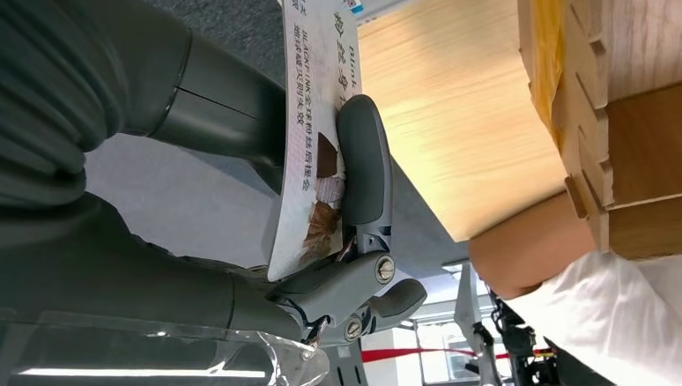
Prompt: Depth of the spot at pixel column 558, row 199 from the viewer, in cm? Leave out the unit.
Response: 45.2

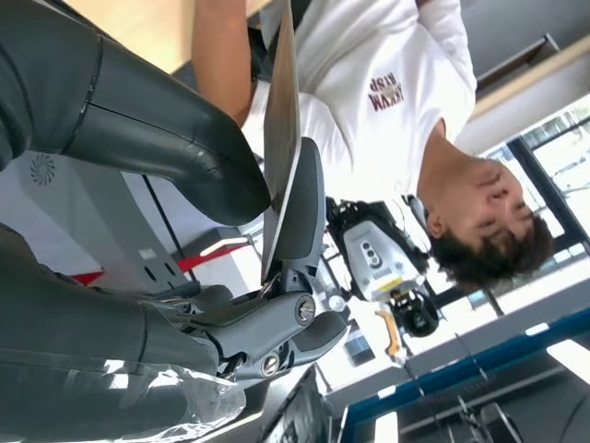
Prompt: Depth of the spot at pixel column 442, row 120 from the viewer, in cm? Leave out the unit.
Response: 84.9

